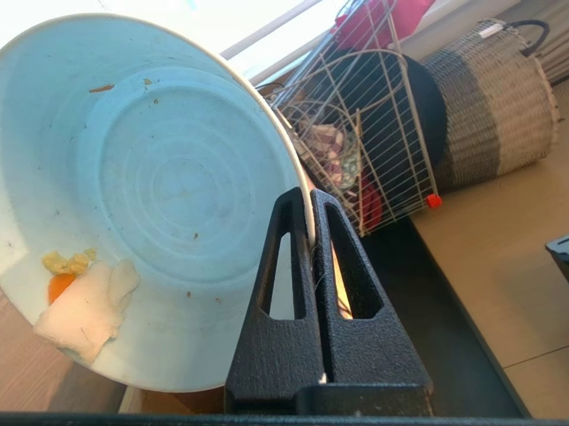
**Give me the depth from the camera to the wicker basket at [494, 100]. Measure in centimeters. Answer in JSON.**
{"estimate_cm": 96.7}

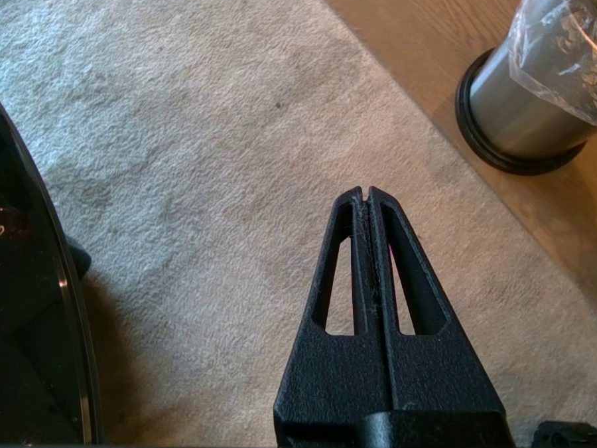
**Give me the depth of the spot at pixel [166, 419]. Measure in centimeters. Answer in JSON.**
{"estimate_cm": 66.4}

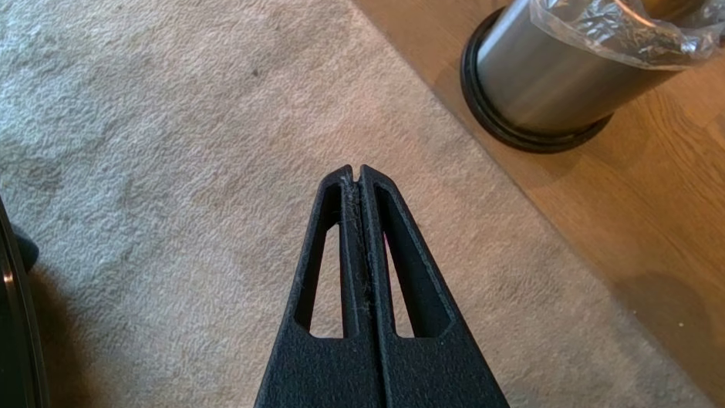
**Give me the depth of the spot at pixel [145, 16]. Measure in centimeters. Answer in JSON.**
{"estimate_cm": 73.4}

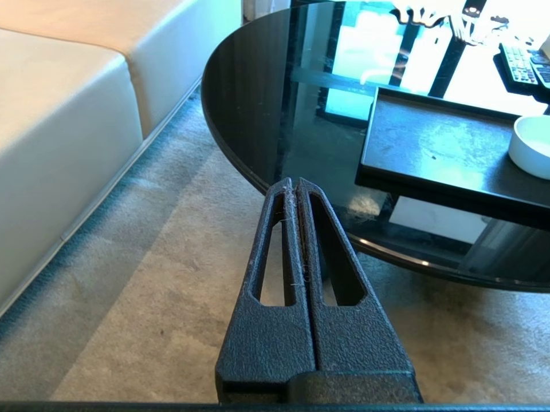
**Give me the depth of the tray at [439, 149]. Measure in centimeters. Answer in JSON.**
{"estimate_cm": 62.0}

